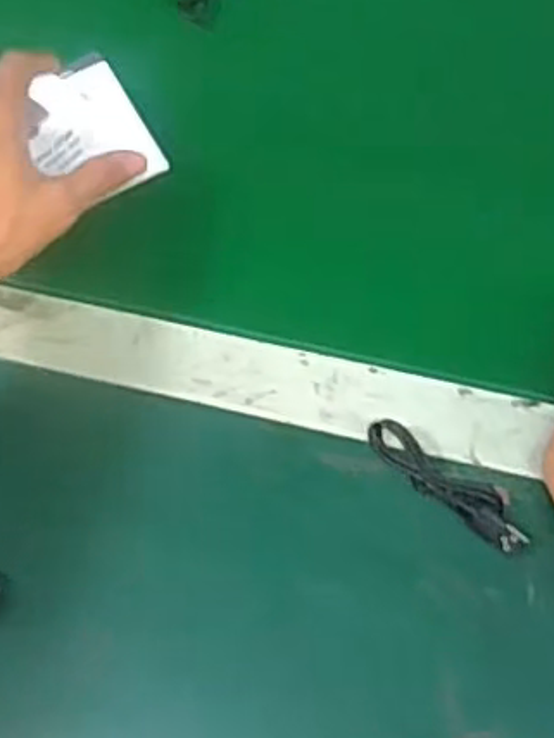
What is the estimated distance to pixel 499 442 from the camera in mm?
508

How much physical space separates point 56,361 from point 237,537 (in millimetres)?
132

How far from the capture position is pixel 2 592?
1.607ft

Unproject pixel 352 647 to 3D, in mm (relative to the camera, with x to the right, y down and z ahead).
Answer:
(35, 126, 486)

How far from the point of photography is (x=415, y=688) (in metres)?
0.479

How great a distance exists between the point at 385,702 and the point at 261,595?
7.3cm

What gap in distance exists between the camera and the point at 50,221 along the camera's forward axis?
48.3 cm

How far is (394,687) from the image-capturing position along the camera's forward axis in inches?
18.91

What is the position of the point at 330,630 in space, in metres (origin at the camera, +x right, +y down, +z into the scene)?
(0.025, 0.119, 0.489)

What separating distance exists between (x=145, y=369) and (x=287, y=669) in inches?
6.33

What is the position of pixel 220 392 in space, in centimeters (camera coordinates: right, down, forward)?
(-2.9, 1.0, 52.4)

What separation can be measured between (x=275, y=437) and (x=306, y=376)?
3.5 centimetres

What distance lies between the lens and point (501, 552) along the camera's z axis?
0.489 metres

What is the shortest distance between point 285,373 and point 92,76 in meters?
0.230

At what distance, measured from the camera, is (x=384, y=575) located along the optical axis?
0.493 m

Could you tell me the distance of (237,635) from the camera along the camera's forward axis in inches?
19.22

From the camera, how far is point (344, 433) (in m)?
0.511
